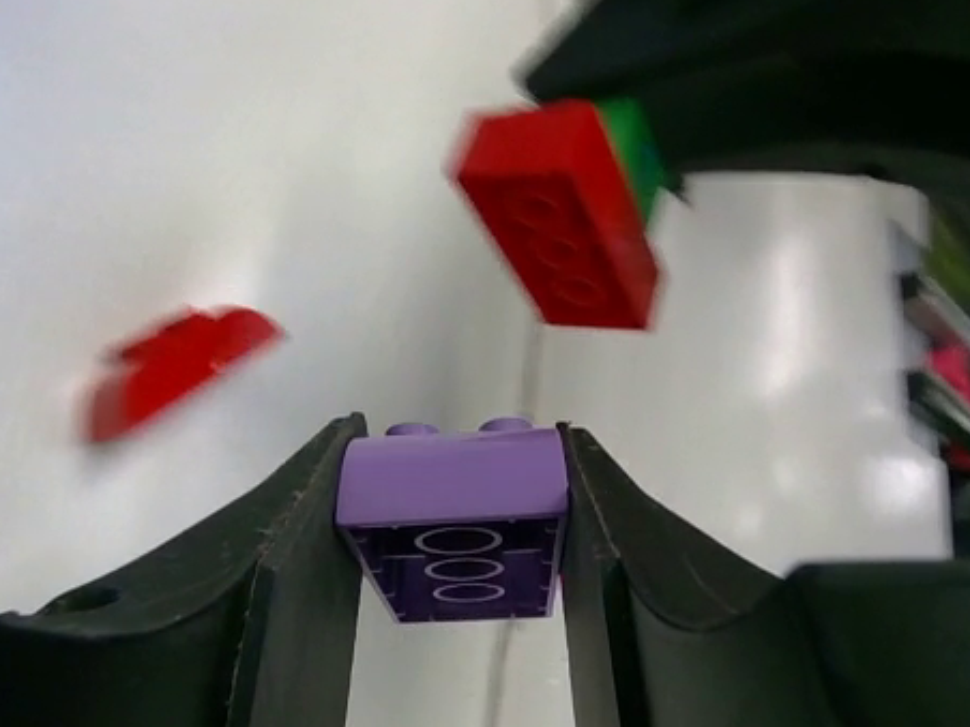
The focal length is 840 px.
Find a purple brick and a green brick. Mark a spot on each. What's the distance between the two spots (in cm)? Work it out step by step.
Purple brick: pixel (451, 520), depth ~ 12.2 cm
Green brick: pixel (623, 114), depth ~ 20.4 cm
Difference across the image ~ 8.9 cm
Depth difference = 20.4 - 12.2 = 8.2 cm
Distance = sqrt(difference across the image**2 + depth difference**2) = sqrt(8.9**2 + 8.2**2) = 12.1 cm
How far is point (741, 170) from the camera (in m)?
0.222
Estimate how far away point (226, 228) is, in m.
0.313
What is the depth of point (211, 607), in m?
0.070
